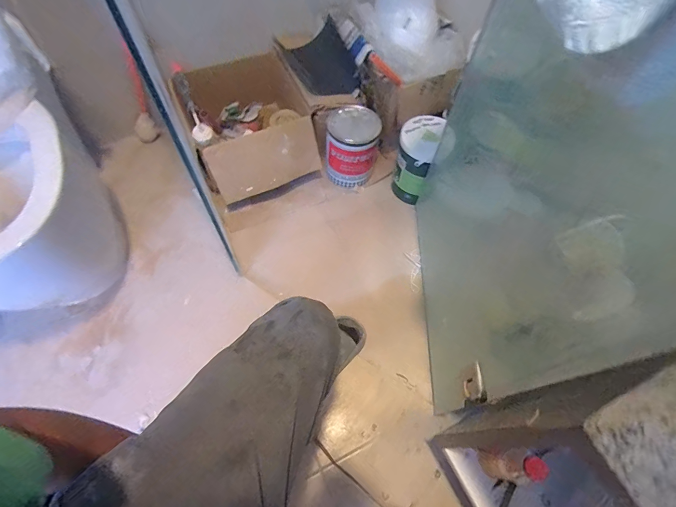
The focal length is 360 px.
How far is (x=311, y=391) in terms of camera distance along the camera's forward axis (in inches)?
16.34

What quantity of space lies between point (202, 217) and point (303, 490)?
2.517ft

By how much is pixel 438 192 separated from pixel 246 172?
1.978 feet

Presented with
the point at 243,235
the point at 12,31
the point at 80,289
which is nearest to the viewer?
the point at 12,31

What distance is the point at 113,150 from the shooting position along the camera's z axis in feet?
4.094

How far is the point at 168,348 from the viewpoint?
0.948 metres

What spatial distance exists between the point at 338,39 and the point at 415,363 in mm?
996

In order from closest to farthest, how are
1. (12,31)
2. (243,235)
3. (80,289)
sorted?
(12,31) → (80,289) → (243,235)

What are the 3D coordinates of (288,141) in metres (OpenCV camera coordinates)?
(-0.155, -0.350, 1.113)

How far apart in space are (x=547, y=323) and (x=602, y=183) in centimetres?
36.6

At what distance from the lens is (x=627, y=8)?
0.211 meters

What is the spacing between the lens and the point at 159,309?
98.0cm

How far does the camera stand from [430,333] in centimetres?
98.2

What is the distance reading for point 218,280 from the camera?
102.1cm

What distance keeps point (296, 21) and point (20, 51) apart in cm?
81.2

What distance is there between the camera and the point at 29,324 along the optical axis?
3.033ft

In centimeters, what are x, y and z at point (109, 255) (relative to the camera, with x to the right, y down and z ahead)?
(-62.9, 0.6, 97.9)

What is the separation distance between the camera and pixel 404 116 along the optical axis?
1.144 meters

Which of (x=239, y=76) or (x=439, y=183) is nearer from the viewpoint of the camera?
(x=439, y=183)

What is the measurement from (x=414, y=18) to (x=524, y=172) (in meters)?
0.557

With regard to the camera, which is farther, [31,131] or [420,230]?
[420,230]

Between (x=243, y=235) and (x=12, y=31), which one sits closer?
(x=12, y=31)

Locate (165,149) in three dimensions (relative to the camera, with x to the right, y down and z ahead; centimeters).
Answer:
(-66.3, -40.0, 136.7)
